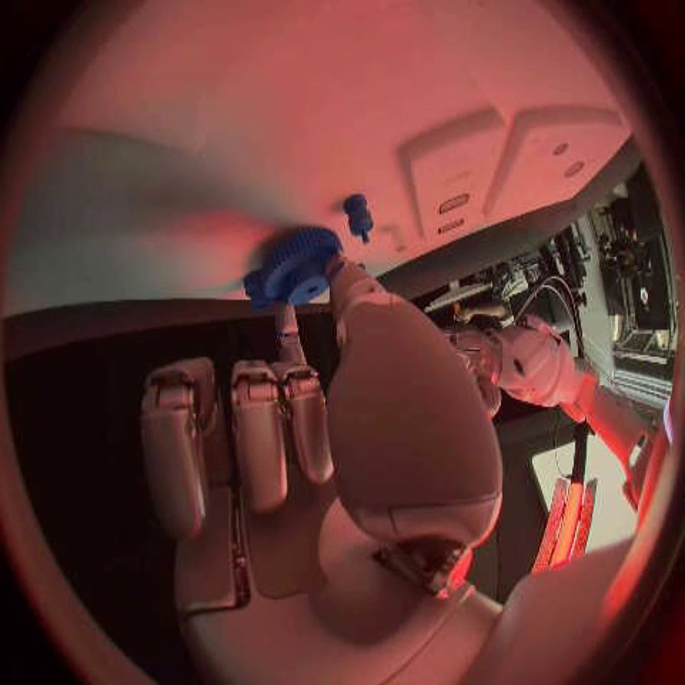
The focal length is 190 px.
The surface at (364, 159) lies at a distance from the surface at (328, 184) of about 2 cm.
Comparing the surface at (328, 184) with the surface at (443, 226), the nearer to the camera is the surface at (328, 184).
The distance between the camera and the surface at (334, 226) comes out to 12 cm.
From the viewpoint of this photo, the surface at (364, 159) is 7 cm away.
The camera sees the surface at (179, 291) at a depth of 11 cm.
